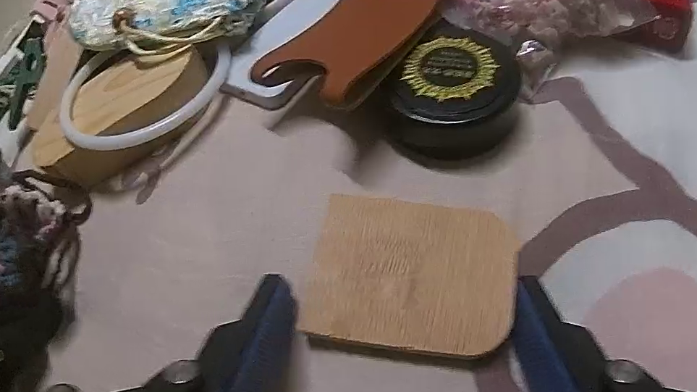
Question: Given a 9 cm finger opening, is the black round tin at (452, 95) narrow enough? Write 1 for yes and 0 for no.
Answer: 1

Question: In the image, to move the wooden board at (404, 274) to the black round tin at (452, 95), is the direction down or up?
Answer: Up.

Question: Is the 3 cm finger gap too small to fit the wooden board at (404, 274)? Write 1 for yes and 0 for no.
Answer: 1

